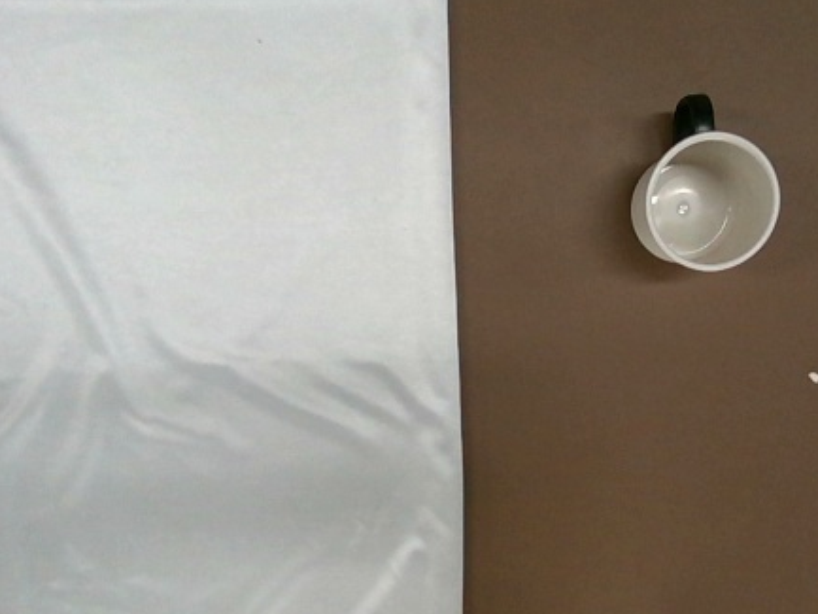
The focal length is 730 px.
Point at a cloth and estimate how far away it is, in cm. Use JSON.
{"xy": [178, 412], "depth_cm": 63.0}
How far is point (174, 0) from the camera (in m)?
0.565
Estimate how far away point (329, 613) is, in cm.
66.6
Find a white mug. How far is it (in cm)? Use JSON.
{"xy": [707, 201], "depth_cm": 59.4}
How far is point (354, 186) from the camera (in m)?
0.592
